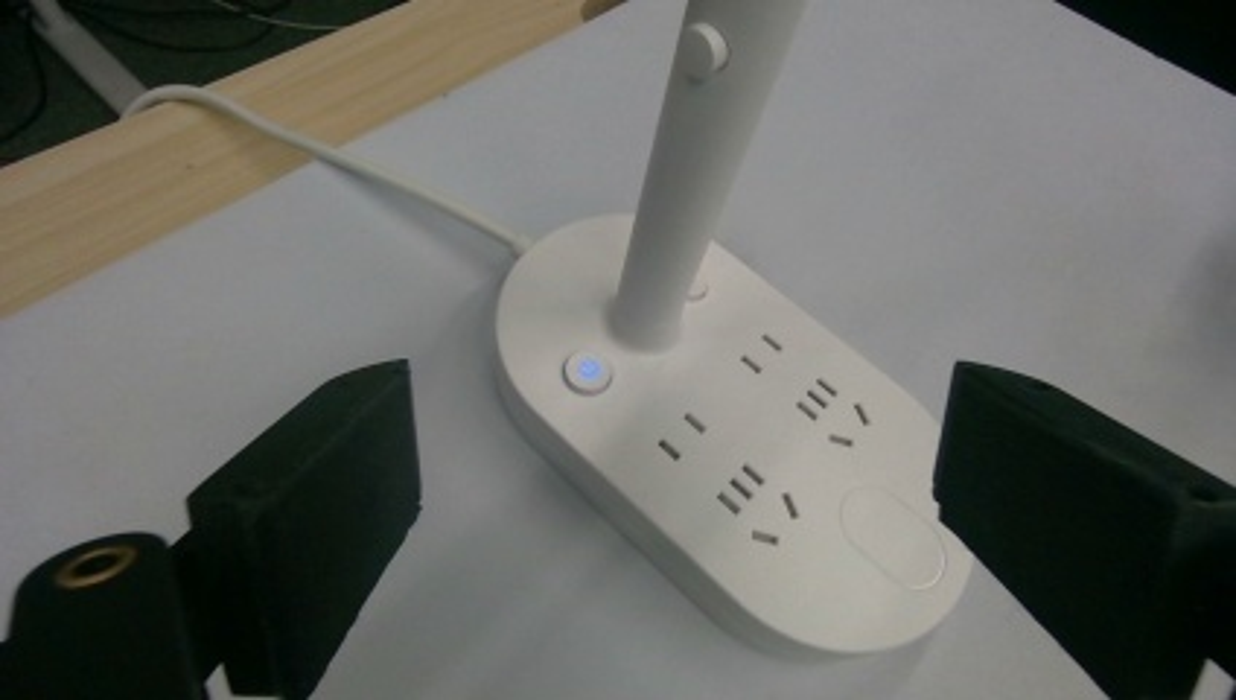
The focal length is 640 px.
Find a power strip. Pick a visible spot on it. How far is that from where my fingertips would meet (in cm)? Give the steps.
Where the fingertips would meet: at (672, 392), depth ≈ 11.4 cm
Power strip: at (744, 444), depth ≈ 20.3 cm
Forward = object depth − fingertip depth = 20.3 − 11.4 = 8.9 cm
Right of the fingertips ≈ 3.1 cm
Down from the fingertips ≈ 2.3 cm
Distance = √(forward² + right² + down²) = √(8.9² + 3.1² + 2.3²) = 9.7 cm
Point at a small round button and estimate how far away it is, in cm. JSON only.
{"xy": [584, 371], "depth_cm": 20.6}
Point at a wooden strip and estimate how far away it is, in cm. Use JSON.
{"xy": [106, 193], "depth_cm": 27.6}
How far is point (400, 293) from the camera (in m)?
0.25
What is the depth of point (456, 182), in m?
0.28
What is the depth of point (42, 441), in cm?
20.3
